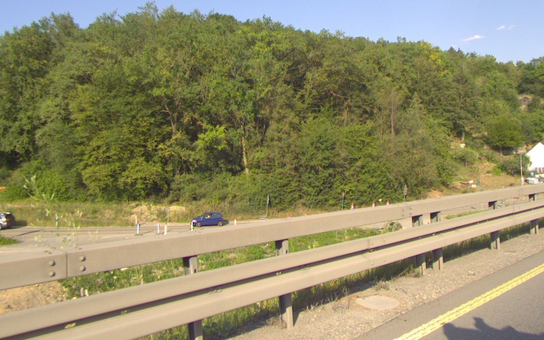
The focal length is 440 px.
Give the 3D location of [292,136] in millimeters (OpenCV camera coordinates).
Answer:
(2673, -4304, 58797)

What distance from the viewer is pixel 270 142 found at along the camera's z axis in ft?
201

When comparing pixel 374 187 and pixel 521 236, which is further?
pixel 374 187

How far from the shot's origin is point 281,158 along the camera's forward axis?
5778cm

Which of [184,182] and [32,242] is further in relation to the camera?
[184,182]

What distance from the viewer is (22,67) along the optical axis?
2440 inches

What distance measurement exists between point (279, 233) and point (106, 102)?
2650 cm

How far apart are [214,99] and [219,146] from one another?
8683 millimetres

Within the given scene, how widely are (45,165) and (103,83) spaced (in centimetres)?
1565

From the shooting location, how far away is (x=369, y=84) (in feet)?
236

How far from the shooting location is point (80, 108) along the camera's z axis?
59175mm

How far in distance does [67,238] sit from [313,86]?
47.0 meters

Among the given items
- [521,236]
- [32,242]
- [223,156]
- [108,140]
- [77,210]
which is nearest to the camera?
[521,236]

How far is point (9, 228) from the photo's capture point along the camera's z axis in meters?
47.1

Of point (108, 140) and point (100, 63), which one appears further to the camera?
point (100, 63)

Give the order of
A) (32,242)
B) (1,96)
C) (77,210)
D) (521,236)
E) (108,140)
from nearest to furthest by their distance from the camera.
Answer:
(521,236) → (32,242) → (108,140) → (77,210) → (1,96)

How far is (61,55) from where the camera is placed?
68901 millimetres

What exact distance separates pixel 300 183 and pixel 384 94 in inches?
1185

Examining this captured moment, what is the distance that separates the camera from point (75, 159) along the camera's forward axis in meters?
53.5

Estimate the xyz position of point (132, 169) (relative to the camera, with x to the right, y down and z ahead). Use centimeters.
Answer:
(-1690, -1, 5228)

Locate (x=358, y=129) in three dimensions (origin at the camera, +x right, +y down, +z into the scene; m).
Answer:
(11.93, -5.36, 61.85)

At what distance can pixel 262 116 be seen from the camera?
216 feet

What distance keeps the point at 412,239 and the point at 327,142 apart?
60.3 feet
